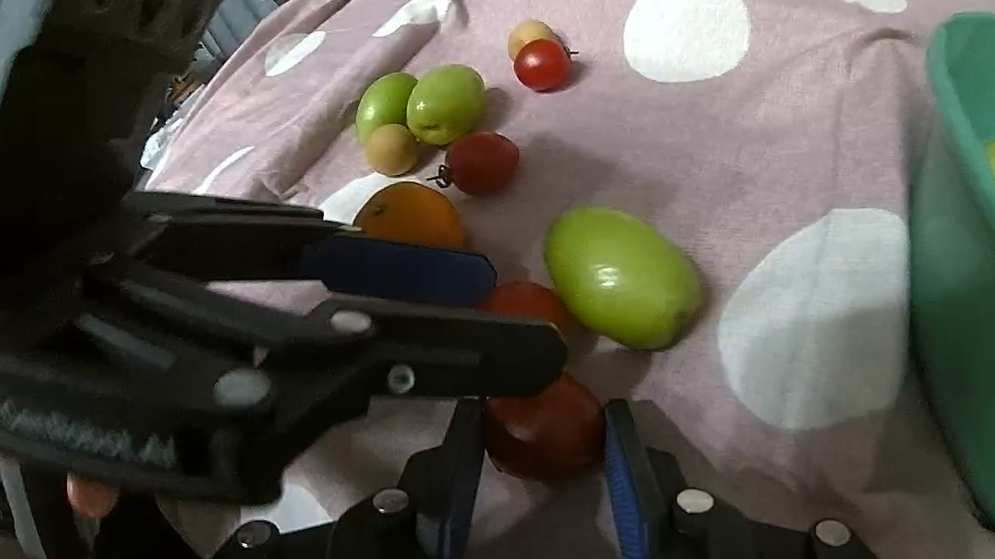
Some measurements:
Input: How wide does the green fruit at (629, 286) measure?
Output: 1.4 in.
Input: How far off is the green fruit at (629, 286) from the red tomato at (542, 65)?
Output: 5.8 in.
